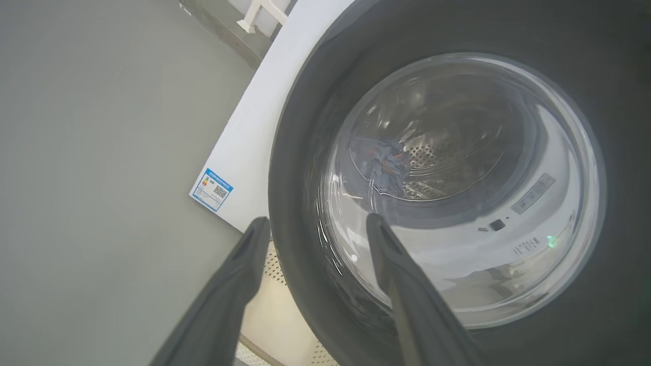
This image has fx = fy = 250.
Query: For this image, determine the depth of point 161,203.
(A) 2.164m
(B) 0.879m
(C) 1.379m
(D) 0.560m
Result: (D) 0.560m
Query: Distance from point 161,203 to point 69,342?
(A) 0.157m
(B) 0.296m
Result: (B) 0.296m
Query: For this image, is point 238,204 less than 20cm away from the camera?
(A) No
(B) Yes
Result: (A) No
